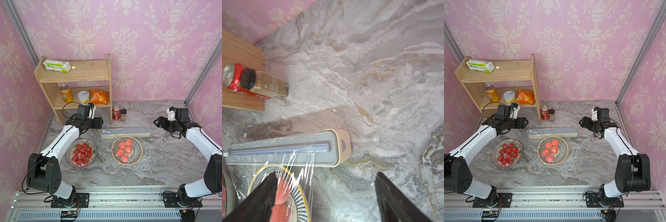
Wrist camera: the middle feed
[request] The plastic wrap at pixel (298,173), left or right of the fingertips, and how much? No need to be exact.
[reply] left 6 cm
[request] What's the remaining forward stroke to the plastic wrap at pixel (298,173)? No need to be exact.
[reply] 14 cm
